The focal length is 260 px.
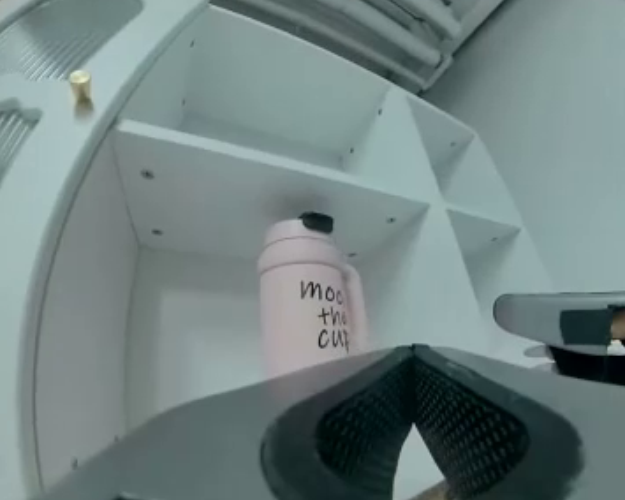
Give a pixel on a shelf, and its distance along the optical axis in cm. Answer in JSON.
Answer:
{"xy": [243, 164], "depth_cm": 26.7}

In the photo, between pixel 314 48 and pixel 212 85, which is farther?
pixel 212 85

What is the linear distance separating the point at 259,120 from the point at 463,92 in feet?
3.093

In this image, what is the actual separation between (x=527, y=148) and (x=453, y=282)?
0.746m

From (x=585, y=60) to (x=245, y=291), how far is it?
120.0 cm

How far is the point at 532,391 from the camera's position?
0.182ft

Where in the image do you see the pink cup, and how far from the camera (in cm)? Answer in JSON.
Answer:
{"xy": [310, 298], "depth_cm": 25.8}

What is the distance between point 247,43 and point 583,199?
0.925 m

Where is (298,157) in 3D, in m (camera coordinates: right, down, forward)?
(-0.041, -0.223, 0.641)

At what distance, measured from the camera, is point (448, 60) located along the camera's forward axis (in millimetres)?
916

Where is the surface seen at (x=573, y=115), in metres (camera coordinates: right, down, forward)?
(0.785, -0.424, 0.493)

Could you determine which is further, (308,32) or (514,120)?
(308,32)

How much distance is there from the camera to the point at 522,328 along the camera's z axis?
0.116 meters

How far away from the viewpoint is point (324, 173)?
0.966 ft

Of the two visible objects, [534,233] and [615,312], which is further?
[534,233]

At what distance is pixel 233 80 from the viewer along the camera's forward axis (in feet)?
1.554

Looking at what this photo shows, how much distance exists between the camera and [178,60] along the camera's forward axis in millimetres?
377

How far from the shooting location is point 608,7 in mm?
287

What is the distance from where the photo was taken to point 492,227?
1.408 feet
